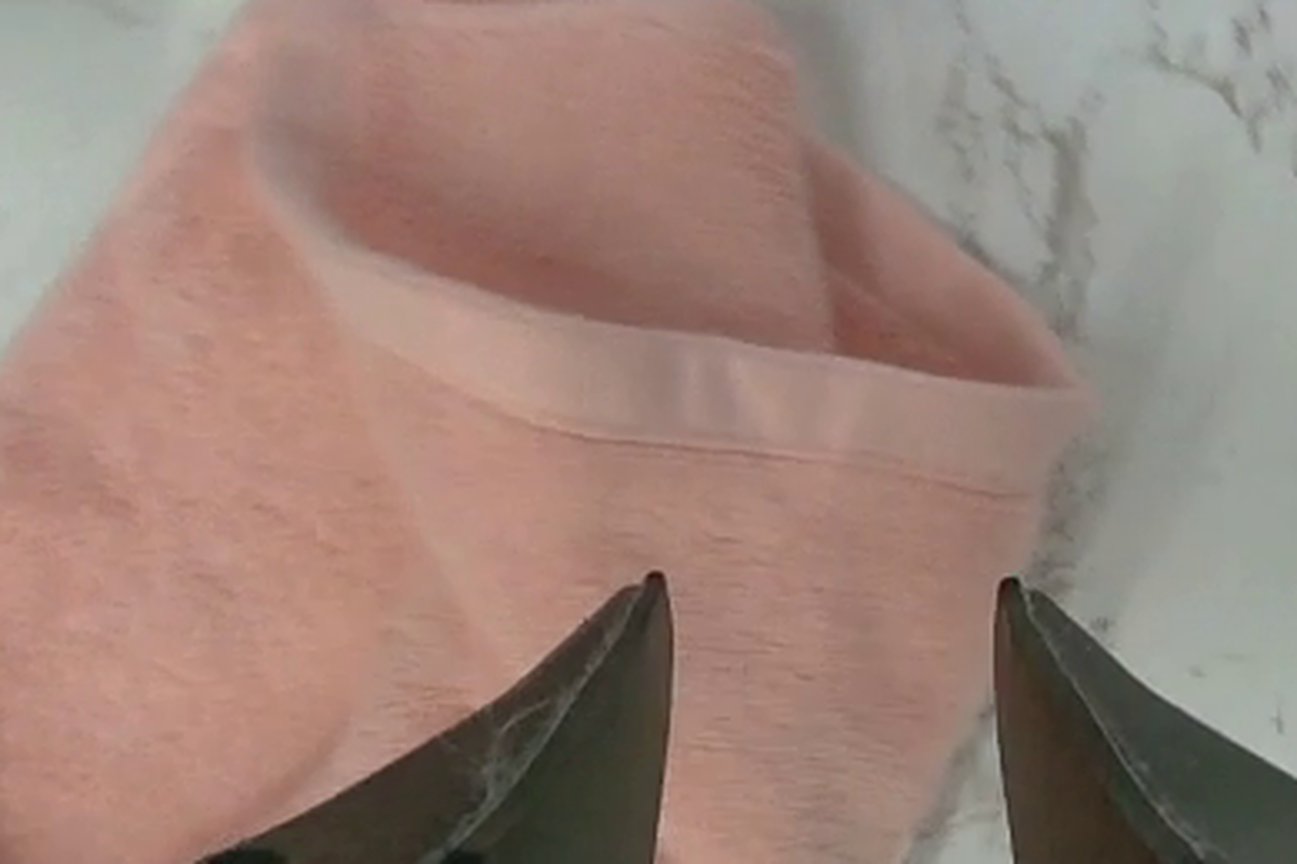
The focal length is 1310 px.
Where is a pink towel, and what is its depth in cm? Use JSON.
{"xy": [485, 305], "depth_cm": 17.5}
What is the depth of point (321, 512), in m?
0.235
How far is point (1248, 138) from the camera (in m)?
0.211
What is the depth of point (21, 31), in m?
0.225
